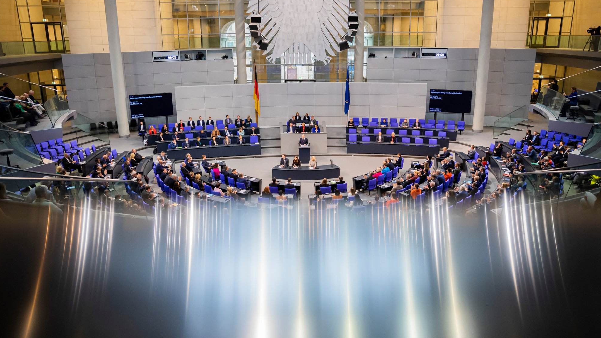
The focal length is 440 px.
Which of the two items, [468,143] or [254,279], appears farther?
[468,143]

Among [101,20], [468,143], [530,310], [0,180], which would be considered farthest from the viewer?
[101,20]

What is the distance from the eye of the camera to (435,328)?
4461mm

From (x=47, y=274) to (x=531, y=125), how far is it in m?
21.1

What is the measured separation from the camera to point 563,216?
19.0 ft

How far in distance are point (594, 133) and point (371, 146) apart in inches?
358

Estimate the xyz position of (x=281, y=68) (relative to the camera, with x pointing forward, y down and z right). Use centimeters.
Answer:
(2368, -537, -102)

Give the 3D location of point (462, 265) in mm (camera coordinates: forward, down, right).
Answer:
(5291, 1155, 1946)

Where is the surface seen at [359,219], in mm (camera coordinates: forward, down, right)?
(7188, 818, 966)

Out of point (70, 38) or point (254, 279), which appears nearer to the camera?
point (254, 279)

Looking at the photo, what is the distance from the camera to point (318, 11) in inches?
322

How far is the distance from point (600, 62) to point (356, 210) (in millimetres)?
14524

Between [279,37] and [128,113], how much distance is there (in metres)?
16.2

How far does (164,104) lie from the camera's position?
21199mm

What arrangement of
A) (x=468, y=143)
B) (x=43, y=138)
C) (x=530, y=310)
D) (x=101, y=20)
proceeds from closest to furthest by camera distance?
(x=530, y=310) < (x=43, y=138) < (x=468, y=143) < (x=101, y=20)

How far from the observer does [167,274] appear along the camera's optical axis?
5321mm

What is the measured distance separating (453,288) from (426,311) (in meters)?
0.51

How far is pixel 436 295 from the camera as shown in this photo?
485 centimetres

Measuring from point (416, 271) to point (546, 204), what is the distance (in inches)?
94.1

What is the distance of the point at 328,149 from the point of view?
18.7m

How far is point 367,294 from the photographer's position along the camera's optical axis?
4.96 m

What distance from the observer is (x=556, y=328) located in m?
4.30

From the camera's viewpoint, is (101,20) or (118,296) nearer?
(118,296)
